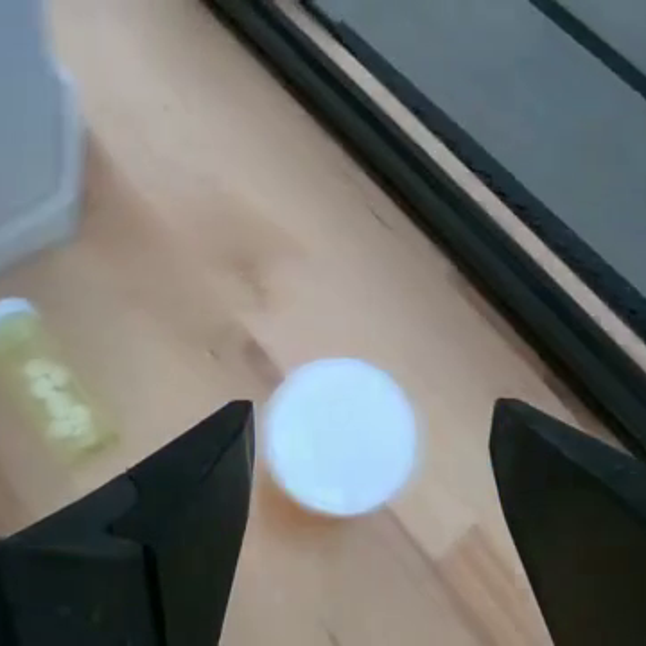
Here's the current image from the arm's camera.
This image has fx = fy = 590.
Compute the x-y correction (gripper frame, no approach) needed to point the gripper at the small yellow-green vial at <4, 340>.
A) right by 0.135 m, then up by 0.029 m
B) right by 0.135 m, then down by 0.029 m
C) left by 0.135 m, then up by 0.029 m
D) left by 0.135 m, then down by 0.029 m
D
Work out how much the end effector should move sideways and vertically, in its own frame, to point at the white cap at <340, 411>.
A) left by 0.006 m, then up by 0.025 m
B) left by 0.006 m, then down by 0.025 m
B
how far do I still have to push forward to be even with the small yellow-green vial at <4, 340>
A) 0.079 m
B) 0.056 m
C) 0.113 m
C
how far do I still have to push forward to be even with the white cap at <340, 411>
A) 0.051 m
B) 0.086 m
A
